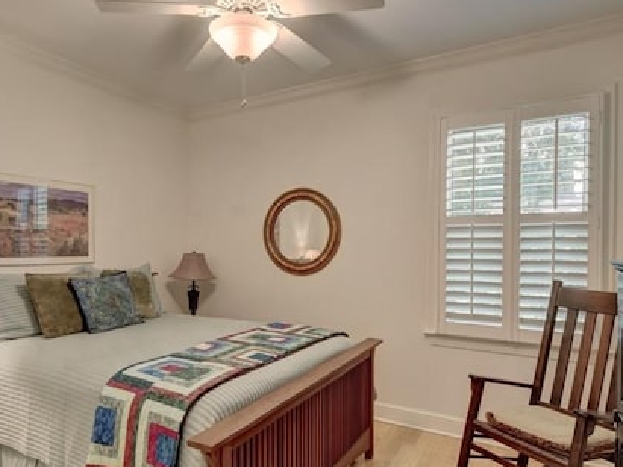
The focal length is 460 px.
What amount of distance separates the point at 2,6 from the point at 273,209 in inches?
94.1

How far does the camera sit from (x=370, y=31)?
2.96 m

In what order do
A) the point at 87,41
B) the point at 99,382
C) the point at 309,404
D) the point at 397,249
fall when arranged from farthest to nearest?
the point at 397,249 → the point at 87,41 → the point at 309,404 → the point at 99,382

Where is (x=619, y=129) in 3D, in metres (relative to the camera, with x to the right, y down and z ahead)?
(1.78, -0.60, 3.02)

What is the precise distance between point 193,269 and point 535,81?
293 centimetres

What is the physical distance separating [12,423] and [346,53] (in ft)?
9.79

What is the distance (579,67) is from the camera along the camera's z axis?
122 inches

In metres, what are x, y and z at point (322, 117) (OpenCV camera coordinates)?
(0.07, -0.95, 3.87)

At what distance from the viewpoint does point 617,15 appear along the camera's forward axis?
9.68ft

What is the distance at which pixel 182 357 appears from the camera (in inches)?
82.7

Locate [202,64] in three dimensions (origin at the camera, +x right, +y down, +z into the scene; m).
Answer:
(-0.79, -1.21, 3.28)

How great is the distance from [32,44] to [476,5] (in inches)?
109

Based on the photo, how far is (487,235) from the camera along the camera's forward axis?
3.28m

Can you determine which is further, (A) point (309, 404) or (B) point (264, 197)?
(B) point (264, 197)

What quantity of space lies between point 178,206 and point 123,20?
78.9 inches

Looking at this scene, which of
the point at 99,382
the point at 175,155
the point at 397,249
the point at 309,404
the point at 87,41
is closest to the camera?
the point at 99,382

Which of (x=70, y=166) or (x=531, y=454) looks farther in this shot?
(x=70, y=166)

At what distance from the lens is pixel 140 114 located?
3937 mm

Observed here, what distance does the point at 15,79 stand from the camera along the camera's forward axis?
9.50 feet

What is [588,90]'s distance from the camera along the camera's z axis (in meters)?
3.08

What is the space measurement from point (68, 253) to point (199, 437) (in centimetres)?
234

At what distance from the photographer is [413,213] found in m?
3.53
